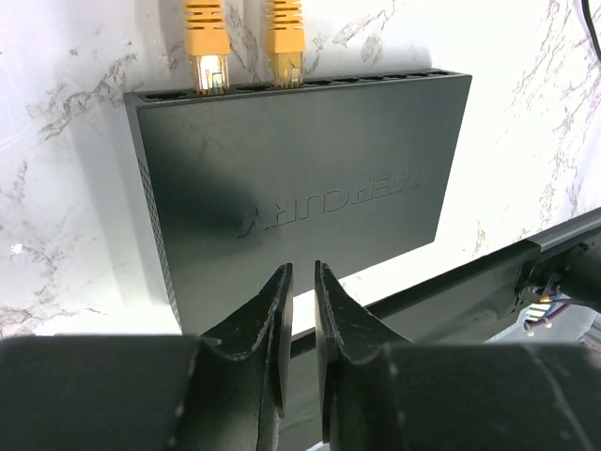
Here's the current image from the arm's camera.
Operator: Which way, and how far, should the hand shift sideways to be centered on the yellow plug at x=205, y=35, in millimetres? Digits only. Positive means left.
Robot: +31
Operator: What is the distance between the camera and the yellow plug at x=205, y=35, in millimetres? Digits only.
Robot: 119
